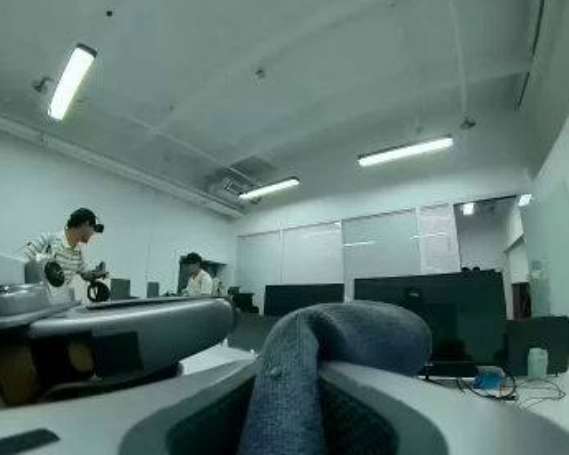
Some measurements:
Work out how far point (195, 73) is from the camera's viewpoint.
From the viewpoint of this photo, point (195, 73) is 2.5 m away.
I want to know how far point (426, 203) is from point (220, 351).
The distance of point (426, 203) from point (220, 351) is about 3.2 m.
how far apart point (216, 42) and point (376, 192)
The Euclidean distance from point (216, 42) to point (376, 192) measures 2.9 m.
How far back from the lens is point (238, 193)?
The depth at point (238, 193) is 4.4 m.
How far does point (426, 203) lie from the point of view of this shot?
The z-distance from the camera to point (426, 203) is 3.2 m.
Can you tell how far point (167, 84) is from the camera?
Point (167, 84) appears at a camera distance of 2.6 m.
